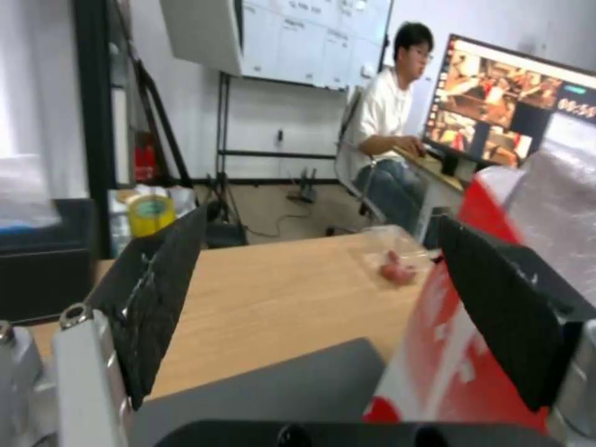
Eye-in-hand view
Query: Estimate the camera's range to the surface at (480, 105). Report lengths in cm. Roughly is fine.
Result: That's 132 cm.
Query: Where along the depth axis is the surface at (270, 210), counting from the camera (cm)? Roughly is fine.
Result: Somewhere near 277 cm.
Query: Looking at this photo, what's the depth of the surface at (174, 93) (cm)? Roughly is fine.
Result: The camera is 259 cm from the surface at (174, 93).
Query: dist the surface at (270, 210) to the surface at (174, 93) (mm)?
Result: I get 1126 mm.
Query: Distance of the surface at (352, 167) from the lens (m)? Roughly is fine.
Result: Looks like 2.14 m.
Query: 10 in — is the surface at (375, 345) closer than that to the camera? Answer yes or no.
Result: No
